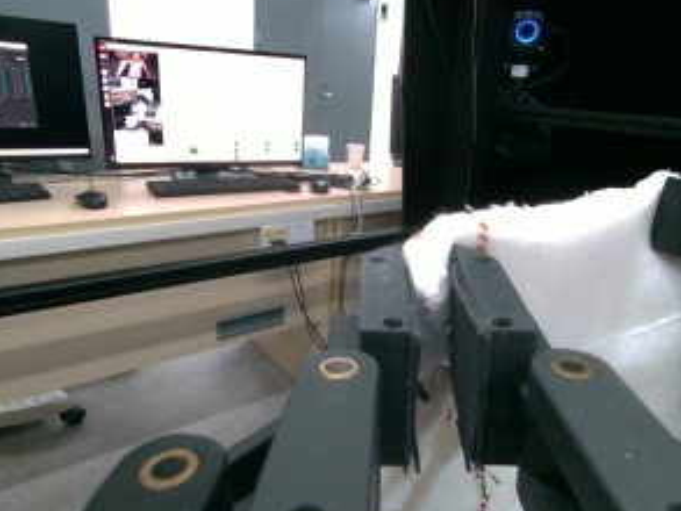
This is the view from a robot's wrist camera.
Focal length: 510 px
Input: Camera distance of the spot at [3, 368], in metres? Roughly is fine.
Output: 1.18 m
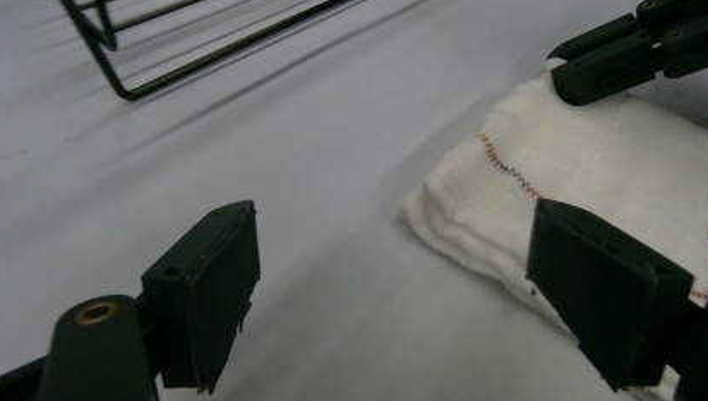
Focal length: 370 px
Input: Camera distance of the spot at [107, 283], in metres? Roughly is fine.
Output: 0.13 m
